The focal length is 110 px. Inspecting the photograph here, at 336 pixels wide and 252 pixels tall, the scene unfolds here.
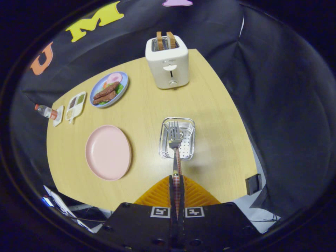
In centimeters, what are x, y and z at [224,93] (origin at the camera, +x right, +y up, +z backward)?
(21.6, 15.0, -38.0)

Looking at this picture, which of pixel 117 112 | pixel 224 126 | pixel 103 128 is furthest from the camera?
pixel 117 112

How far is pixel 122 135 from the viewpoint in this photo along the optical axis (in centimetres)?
34.9

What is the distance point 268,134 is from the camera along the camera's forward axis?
625mm

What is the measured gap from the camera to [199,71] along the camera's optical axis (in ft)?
1.434

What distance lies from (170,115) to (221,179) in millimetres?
285

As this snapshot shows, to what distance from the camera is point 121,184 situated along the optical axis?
1.002ft

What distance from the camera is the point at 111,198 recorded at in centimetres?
28.5

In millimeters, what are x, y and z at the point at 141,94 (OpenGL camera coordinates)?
(-108, 142, -424)

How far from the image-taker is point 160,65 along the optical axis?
0.280 metres

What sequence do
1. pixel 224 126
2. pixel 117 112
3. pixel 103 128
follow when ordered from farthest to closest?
pixel 117 112 > pixel 103 128 > pixel 224 126

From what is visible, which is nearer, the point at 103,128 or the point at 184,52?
the point at 184,52

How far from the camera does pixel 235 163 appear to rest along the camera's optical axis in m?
0.279

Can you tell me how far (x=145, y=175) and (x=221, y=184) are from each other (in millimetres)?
232

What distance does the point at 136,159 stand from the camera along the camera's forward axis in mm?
332

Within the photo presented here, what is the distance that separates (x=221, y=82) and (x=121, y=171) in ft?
1.779

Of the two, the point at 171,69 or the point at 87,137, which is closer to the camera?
the point at 171,69

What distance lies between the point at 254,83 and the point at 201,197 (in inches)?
35.31

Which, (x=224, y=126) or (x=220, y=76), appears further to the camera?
(x=220, y=76)

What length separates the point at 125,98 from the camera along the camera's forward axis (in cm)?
42.9

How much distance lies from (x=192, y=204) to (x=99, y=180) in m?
0.411

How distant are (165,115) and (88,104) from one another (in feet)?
1.342

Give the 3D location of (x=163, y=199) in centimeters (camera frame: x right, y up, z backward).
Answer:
(-0.7, -7.6, -8.2)
